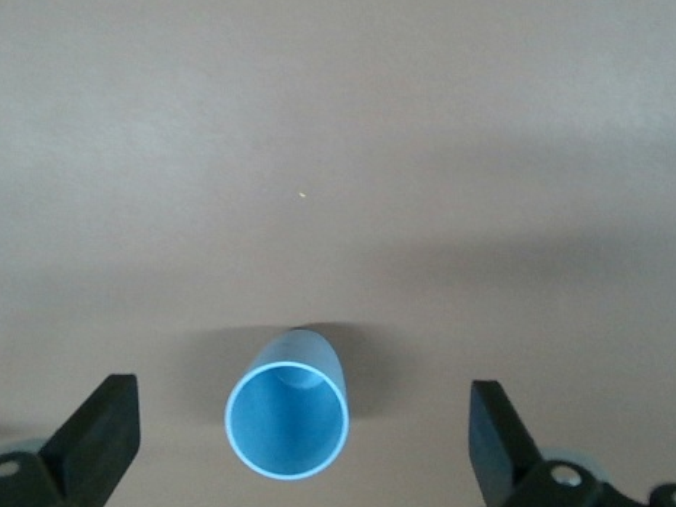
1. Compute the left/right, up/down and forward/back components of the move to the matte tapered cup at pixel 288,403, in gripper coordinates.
Left by 31 mm; down by 124 mm; forward by 271 mm.
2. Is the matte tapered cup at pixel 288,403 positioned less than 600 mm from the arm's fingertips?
Yes.
